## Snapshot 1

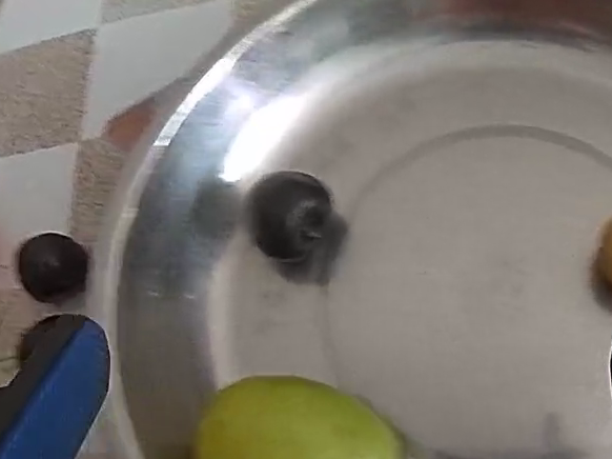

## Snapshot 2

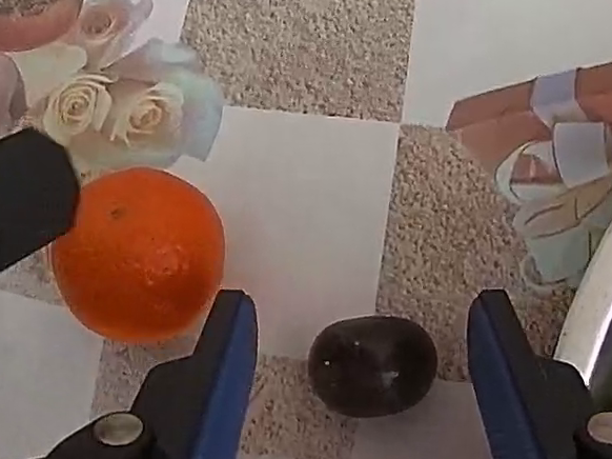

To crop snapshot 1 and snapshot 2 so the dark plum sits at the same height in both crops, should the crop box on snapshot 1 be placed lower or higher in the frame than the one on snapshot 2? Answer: higher
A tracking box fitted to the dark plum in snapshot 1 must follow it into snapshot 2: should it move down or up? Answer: down
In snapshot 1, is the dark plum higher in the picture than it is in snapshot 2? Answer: yes
